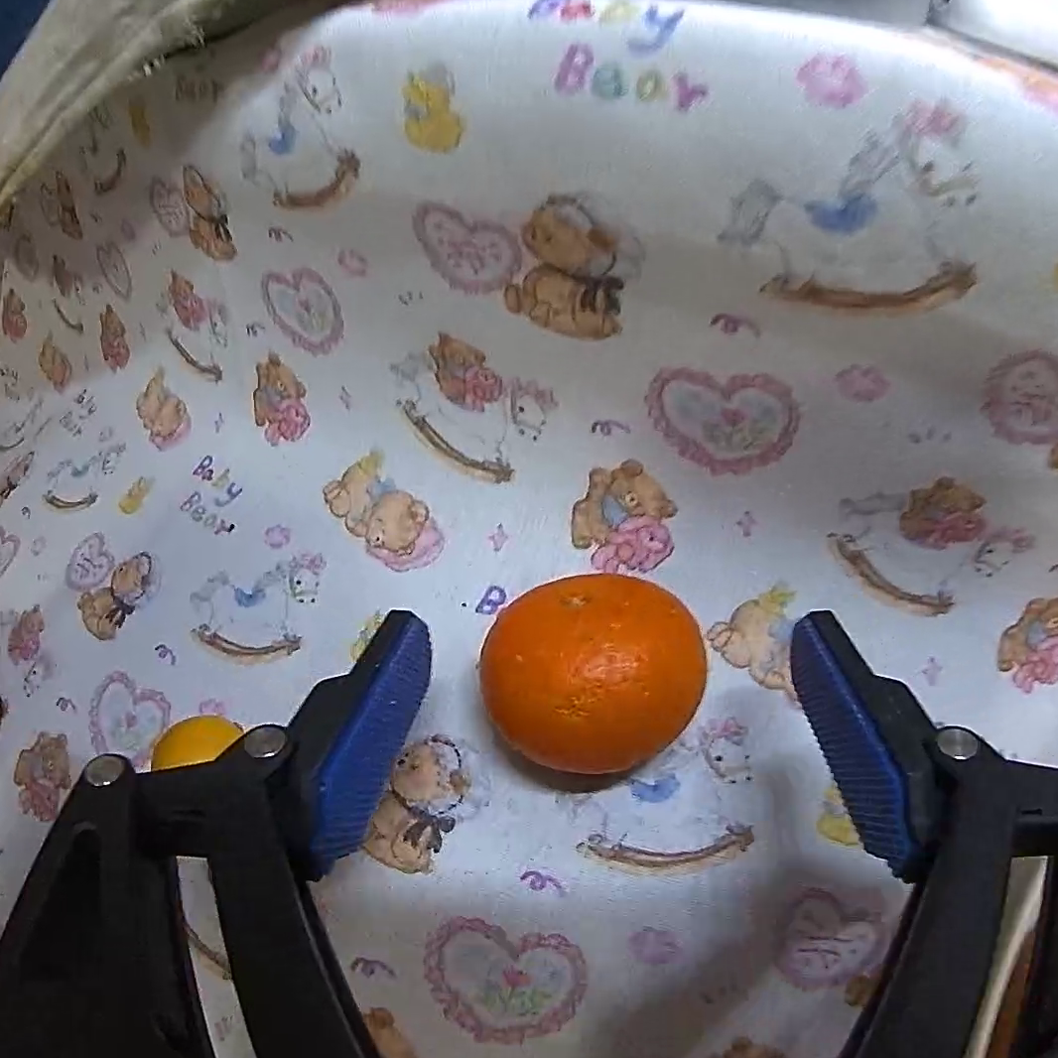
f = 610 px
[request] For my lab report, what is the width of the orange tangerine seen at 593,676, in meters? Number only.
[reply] 0.049
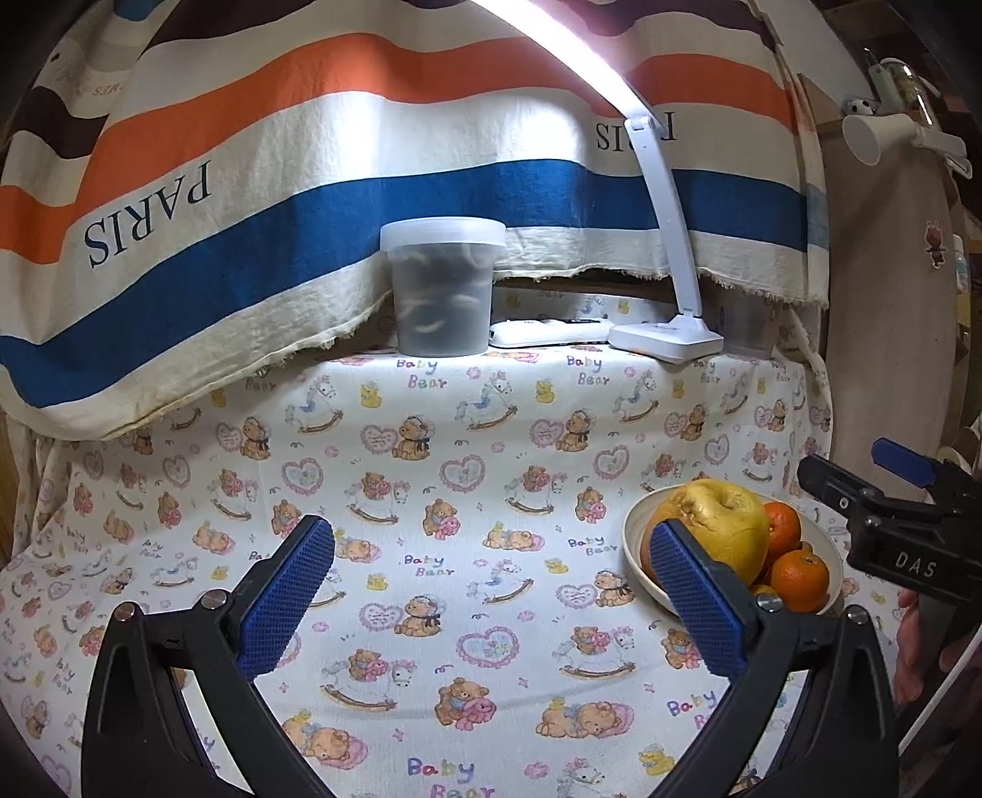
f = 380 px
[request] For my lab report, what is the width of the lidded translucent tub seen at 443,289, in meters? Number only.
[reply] 0.080
